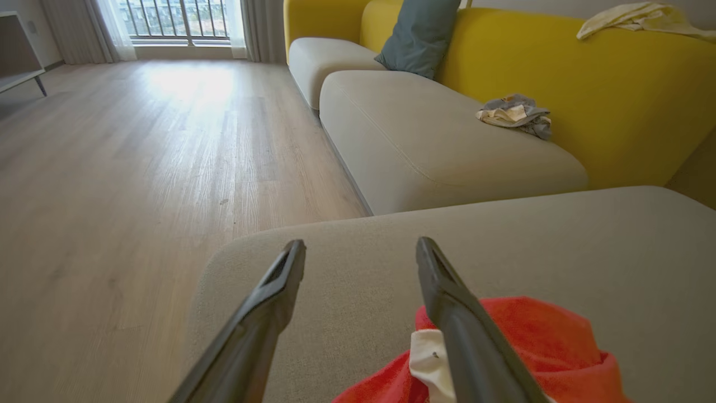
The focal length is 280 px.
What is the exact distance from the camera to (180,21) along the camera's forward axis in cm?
269.6

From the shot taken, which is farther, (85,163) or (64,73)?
(64,73)

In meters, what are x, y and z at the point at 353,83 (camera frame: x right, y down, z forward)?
(-0.014, -0.486, 1.137)

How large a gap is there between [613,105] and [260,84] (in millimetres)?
2208

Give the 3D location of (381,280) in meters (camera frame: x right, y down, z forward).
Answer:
(0.030, 0.097, 0.341)

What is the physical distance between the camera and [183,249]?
82.7 centimetres

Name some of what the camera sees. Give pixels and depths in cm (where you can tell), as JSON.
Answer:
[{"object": "curtained window", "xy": [174, 17]}, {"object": "long yellow-backed sofa", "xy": [615, 84], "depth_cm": 67.9}, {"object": "teal pillow", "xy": [419, 34], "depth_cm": 126.8}]

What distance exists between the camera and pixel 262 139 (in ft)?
4.72

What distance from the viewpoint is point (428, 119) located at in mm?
821

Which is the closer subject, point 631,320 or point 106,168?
point 631,320

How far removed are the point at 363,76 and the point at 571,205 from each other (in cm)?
95.9

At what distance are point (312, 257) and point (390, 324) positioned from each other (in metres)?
0.13

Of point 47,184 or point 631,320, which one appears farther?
point 47,184

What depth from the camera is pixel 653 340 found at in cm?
29.7

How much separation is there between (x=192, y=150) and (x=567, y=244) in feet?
4.73

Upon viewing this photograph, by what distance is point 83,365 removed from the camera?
553 mm

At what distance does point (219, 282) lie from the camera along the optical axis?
1.149 feet

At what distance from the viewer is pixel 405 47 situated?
1329 millimetres
